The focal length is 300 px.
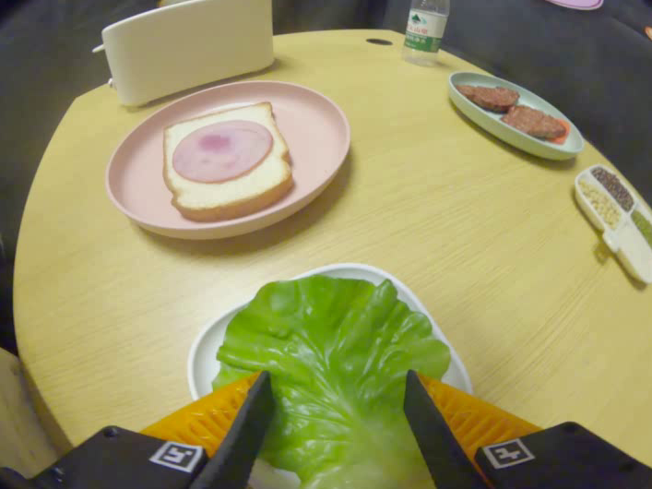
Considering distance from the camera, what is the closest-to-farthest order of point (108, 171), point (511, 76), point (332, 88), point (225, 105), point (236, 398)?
point (236, 398) → point (108, 171) → point (225, 105) → point (332, 88) → point (511, 76)

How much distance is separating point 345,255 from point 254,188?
7.7 cm

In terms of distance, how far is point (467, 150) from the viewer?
10.61 inches

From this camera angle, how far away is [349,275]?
0.596 feet

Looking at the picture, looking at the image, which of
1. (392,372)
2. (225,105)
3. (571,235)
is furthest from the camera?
(225,105)

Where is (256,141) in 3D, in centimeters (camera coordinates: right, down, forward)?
(-5.2, -8.7, 20.8)

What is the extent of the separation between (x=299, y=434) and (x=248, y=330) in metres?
0.067

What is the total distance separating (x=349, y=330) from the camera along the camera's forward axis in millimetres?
142

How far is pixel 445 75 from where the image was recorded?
38.5 centimetres

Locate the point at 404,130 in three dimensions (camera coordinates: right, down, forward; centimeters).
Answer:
(7.8, -13.6, 28.3)

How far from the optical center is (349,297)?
154mm

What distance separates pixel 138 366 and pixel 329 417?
120 mm

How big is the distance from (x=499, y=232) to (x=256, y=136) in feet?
0.685

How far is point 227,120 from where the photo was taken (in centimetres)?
22.4

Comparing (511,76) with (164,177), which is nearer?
(164,177)

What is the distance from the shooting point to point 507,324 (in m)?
0.174

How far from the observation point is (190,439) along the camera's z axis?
0.075 metres

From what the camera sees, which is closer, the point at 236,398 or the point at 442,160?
the point at 236,398

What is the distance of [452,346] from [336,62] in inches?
18.04

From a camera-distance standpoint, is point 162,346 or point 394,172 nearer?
point 162,346

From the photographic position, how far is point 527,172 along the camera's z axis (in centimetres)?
25.6

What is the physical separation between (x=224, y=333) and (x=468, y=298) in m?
0.158

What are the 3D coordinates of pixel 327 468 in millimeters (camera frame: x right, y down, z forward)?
(-1, 116, 101)
